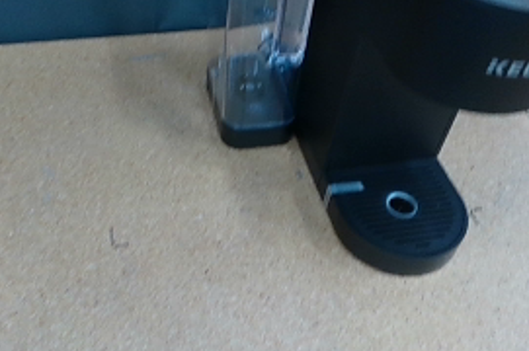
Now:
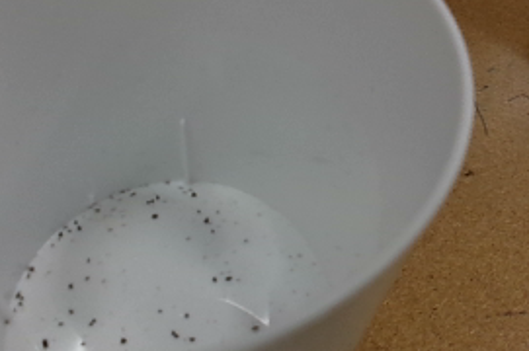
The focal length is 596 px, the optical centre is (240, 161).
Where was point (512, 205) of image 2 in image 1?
out of view
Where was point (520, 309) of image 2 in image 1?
out of view
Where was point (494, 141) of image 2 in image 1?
out of view
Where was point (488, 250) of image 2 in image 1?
out of view
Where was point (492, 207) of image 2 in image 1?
out of view
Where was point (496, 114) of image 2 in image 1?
out of view
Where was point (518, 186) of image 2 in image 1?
out of view
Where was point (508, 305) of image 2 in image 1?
out of view
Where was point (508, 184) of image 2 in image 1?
out of view
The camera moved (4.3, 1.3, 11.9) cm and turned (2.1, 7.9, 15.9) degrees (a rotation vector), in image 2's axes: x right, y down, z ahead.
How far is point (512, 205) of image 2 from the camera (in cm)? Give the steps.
Same point in image 1: out of view, so can't triangulate
Depth by eye ≈ 45.8 cm
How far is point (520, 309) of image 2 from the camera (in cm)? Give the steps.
Same point in image 1: out of view, so can't triangulate
Depth by eye ≈ 39.4 cm
